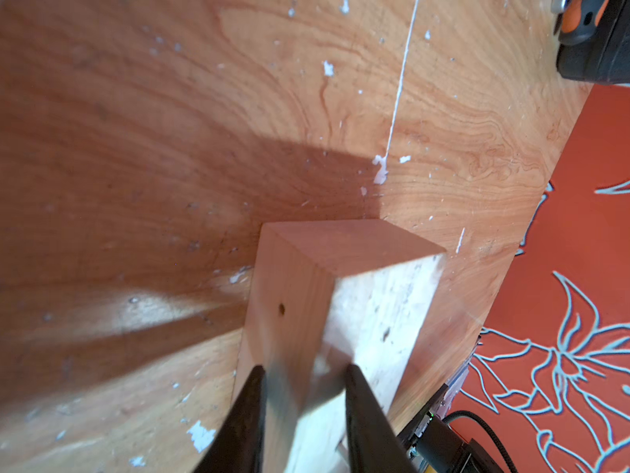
(1) I'd like the distance from the camera to point (97, 99). (Unit: centimetres) Number only.
Solution: 5.4
(2) how far behind point (347, 378), depth-wise, is point (587, 232)? (Unit: centimetres) Number only.
Solution: 46.0
(3) Point (543, 445): less than 100 centimetres from camera?
Solution: Yes
(4) Which is farther out, point (596, 444) or point (330, 209)?
Solution: point (596, 444)
(5) Quick one: depth of point (236, 378)? (Unit: centimetres) Number only.
Solution: 11.7
